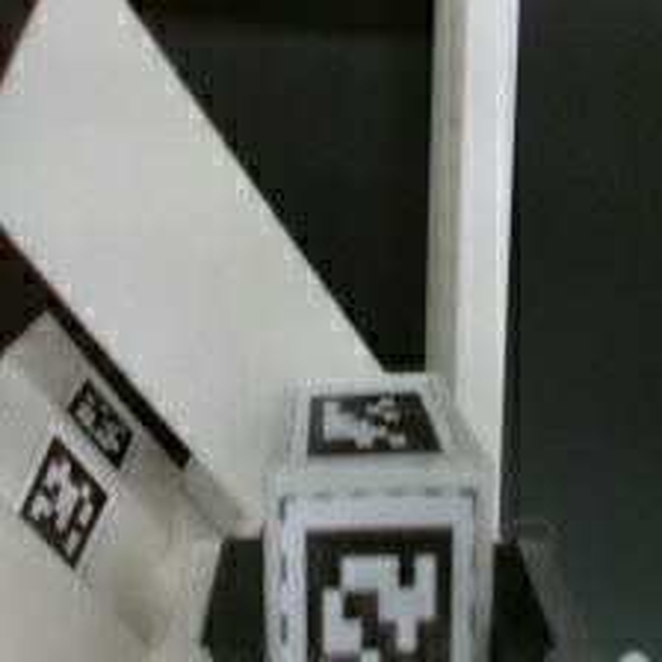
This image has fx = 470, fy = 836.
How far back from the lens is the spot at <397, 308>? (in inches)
~7.9 in
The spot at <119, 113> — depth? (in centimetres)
~8.3 cm
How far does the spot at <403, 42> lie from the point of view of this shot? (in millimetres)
~191 mm
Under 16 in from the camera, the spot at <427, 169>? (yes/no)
yes
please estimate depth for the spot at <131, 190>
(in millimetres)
~85 mm
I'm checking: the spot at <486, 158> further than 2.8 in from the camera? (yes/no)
yes
